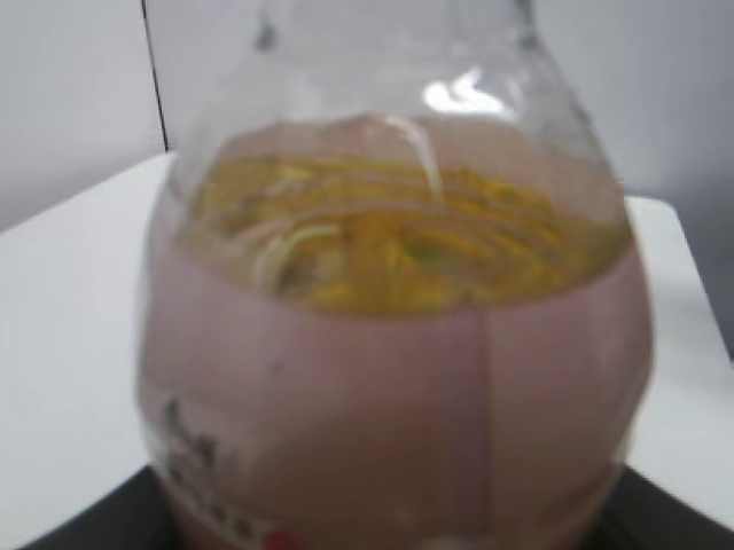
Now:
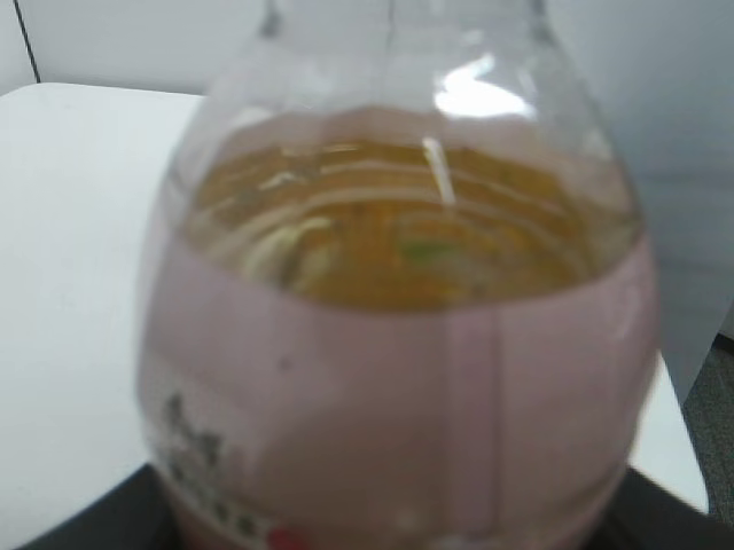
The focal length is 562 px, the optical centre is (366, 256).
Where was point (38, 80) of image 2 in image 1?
[166, 149]
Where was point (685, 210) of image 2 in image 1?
out of view
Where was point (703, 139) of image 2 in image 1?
out of view
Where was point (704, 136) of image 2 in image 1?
out of view
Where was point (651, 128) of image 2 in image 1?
out of view
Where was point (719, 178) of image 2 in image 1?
out of view
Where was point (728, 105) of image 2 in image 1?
out of view
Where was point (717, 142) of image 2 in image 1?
out of view
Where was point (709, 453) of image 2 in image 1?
out of view
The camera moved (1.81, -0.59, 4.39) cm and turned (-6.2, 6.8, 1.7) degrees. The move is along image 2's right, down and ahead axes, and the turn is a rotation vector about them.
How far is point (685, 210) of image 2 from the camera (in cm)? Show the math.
Same point in image 1: out of view, so can't triangulate
Estimated depth ≈ 46.8 cm
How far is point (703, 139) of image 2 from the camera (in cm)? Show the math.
Same point in image 1: out of view, so can't triangulate
Estimated depth ≈ 43.2 cm
